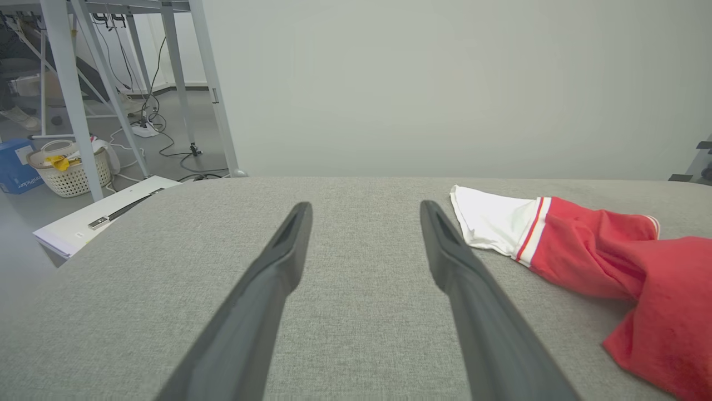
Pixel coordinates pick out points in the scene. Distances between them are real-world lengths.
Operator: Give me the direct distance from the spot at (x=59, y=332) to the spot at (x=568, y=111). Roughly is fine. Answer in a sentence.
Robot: Measured in 3D, the distance from the spot at (x=59, y=332) to the spot at (x=568, y=111) is 34in.
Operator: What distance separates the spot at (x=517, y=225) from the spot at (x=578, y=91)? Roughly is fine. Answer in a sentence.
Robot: The segment joining the spot at (x=517, y=225) and the spot at (x=578, y=91) has a length of 18in.
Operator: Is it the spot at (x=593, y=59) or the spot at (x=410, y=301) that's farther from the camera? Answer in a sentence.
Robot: Of the spot at (x=593, y=59) and the spot at (x=410, y=301), the one with the larger depth is the spot at (x=593, y=59).
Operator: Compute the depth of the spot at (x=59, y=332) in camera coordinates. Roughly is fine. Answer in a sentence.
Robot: The spot at (x=59, y=332) lies at roughly 8in from the camera.
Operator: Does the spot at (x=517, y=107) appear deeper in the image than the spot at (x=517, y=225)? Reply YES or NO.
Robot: YES
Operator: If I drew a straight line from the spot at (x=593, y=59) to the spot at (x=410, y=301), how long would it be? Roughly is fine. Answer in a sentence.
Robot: The spot at (x=593, y=59) and the spot at (x=410, y=301) are 25in apart.
